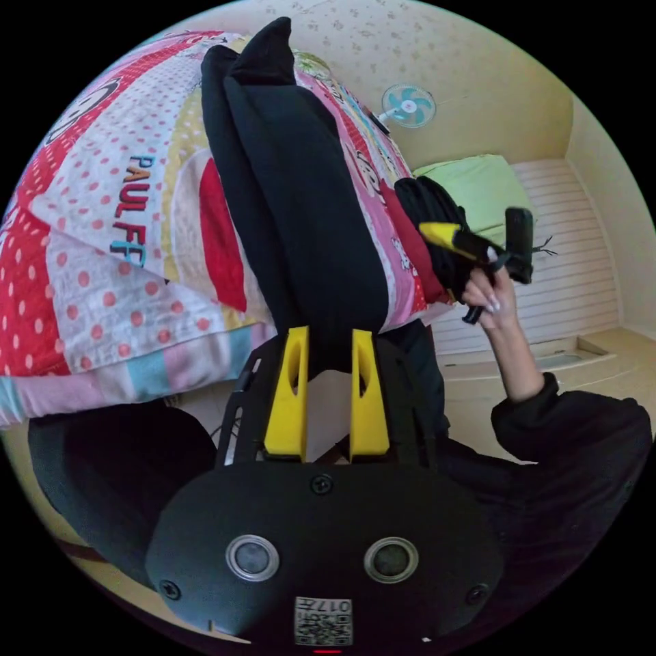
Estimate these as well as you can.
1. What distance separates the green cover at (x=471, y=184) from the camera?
~1172 millimeters
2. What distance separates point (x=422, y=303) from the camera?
~450 millimeters
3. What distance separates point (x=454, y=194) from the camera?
~1295 millimeters
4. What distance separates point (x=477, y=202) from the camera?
~1206 millimeters
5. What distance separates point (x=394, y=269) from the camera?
~342 millimeters
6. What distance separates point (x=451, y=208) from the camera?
~372 millimeters
